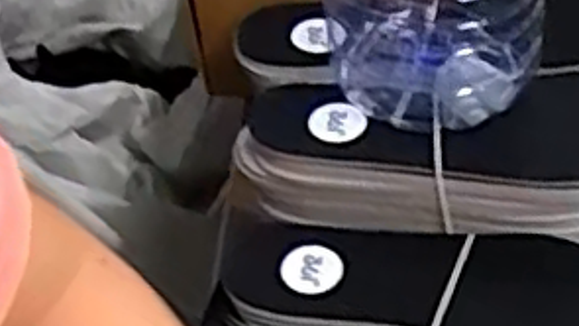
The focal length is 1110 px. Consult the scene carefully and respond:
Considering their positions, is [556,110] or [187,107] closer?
[556,110]

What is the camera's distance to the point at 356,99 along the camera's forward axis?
53.5 cm

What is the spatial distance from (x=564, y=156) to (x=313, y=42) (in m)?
0.147

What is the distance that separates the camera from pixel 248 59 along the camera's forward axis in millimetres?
565

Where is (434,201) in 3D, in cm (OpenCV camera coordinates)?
(6.7, 1.8, 51.1)

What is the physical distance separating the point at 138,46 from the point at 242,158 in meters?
0.936

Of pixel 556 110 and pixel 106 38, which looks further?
pixel 106 38

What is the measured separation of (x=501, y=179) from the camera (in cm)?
49.2

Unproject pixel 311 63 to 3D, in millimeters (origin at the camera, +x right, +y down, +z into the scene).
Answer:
(11, -50, 559)

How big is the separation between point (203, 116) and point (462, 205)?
0.817 meters

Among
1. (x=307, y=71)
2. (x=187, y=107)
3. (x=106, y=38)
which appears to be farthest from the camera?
(x=106, y=38)

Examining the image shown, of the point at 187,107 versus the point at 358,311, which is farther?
the point at 187,107

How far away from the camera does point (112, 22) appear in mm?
1441

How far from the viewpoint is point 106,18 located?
1439 mm

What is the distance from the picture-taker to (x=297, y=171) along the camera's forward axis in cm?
52.0

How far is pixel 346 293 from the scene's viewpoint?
0.502 m

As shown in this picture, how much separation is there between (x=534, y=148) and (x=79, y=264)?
23.6 centimetres

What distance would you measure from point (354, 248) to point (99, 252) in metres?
0.172

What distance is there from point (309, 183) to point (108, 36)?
0.971m

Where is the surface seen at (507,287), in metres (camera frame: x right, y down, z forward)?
(0.099, 0.057, 0.501)

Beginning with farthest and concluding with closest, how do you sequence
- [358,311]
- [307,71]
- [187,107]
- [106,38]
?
1. [106,38]
2. [187,107]
3. [307,71]
4. [358,311]

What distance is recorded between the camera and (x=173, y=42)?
4.705 feet

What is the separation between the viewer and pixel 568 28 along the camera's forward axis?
1.838 feet
